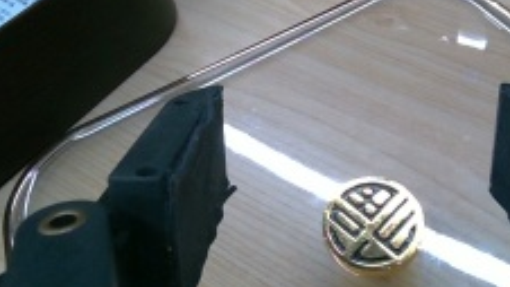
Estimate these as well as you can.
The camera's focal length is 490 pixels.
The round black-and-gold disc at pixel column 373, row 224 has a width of 0.032m.
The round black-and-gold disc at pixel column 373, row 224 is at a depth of 0.159m.
